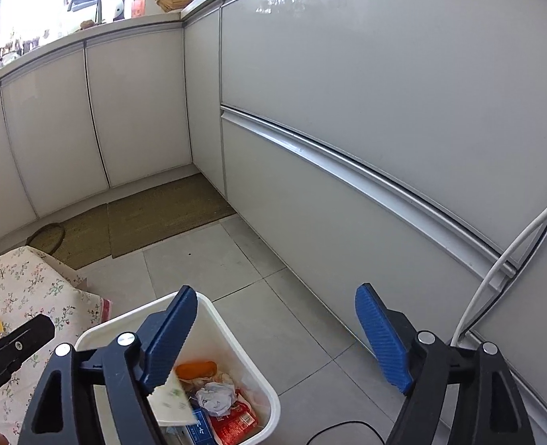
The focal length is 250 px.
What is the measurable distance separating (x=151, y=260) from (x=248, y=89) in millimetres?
581

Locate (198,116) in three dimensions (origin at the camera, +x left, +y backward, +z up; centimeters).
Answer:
(27.7, -82.1, 39.3)

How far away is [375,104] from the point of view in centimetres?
25.8

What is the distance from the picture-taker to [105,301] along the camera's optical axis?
1.208ft

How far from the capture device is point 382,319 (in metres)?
0.084

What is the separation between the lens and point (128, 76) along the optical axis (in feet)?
2.293

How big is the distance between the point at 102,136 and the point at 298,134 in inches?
32.82

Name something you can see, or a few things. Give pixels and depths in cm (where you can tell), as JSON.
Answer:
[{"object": "crumpled paper ball", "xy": [218, 398], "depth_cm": 33.5}, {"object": "cup", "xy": [172, 400]}, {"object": "red wrapper", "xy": [234, 424], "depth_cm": 31.6}, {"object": "white cable", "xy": [526, 233]}, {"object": "black cable", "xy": [331, 427]}, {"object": "bin", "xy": [218, 344]}]

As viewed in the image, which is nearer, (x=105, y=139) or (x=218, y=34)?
(x=218, y=34)

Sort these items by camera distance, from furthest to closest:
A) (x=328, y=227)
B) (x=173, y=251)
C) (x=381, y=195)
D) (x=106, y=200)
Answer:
(x=106, y=200) > (x=173, y=251) > (x=328, y=227) > (x=381, y=195)

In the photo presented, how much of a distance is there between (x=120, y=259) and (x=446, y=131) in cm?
88.5

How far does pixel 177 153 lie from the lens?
101.4 cm

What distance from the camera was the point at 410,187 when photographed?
10.06 inches

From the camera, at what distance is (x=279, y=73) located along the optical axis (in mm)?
384

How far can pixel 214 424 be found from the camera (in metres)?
0.319

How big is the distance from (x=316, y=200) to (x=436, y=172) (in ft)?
0.741

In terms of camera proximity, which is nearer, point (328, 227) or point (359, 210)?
point (359, 210)

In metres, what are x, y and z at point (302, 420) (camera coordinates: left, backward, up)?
(-0.058, -0.377, -0.402)
